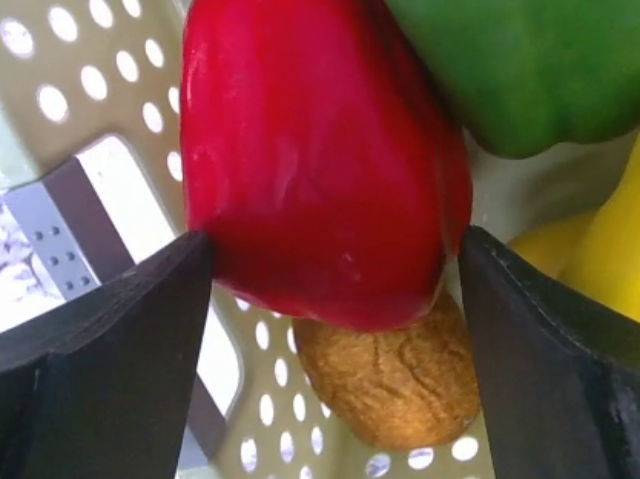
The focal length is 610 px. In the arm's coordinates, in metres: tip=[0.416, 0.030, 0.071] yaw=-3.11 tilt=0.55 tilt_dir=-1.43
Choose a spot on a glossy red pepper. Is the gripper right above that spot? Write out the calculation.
Glossy red pepper: pixel (329, 172)
Going straight down, the gripper lands at: (334, 239)
Offset right in the picture ≈ 0.002 m
Offset up in the picture ≈ 0.025 m
Picture right, in the arm's axes = (cos(yaw), sin(yaw)) = (cos(-3.11), sin(-3.11)) = (-1.000, -0.032)
Picture up, in the arm's axes = (-sin(yaw), cos(yaw)) = (0.032, -1.000)
Move = offset right × picture right + offset up × picture up = 0.002 × (-1.000, -0.032) + 0.025 × (0.032, -1.000) = (-0.001, -0.025) m
Target = tip + move = (0.416, 0.030) + (-0.001, -0.025) = (0.415, 0.005) m
Distance to move = √((-0.001)² + (-0.025)²) = 0.025 m
Lined up (within 0.02 m)? 0.025 ≥ 0.02, so no
